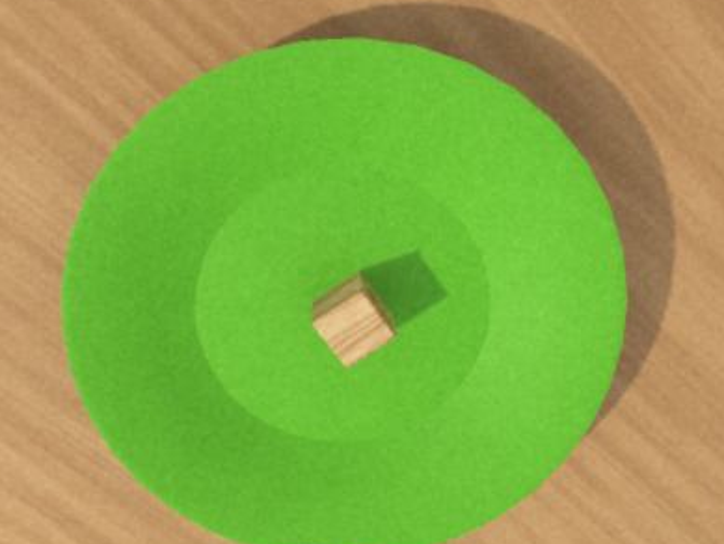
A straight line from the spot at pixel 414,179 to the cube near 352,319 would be 48 mm long.
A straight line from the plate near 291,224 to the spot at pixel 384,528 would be 114 mm long.
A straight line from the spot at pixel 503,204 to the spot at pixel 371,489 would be 112 mm long.
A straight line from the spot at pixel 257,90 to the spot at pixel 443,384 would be 120 mm long.
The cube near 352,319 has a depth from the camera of 225 mm.
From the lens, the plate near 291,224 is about 234 mm away.
